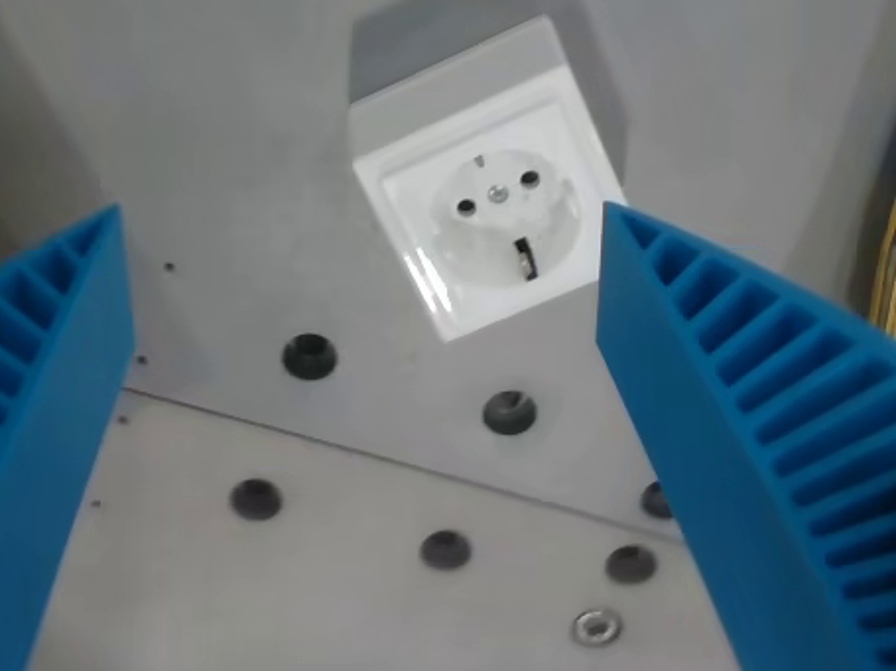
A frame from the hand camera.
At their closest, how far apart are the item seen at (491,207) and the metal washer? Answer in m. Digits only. 0.16
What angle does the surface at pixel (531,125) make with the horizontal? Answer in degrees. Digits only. 1
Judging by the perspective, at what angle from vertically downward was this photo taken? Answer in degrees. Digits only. 30
